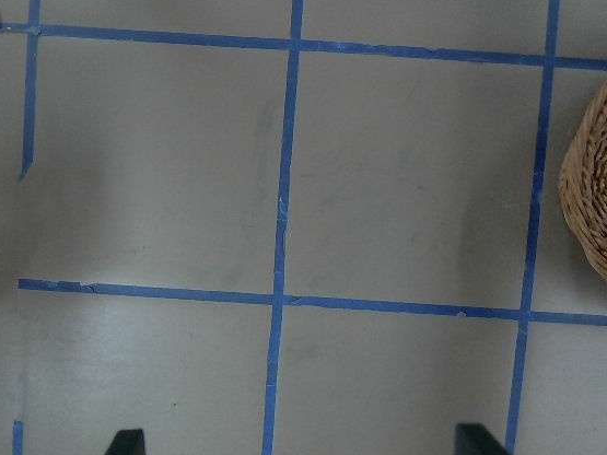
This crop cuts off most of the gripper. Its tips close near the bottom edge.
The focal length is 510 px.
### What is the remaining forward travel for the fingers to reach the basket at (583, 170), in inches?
Looks like 10.1 in.

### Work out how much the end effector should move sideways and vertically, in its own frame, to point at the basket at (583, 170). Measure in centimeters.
It's 24.5 cm to the right and 9.8 cm up.

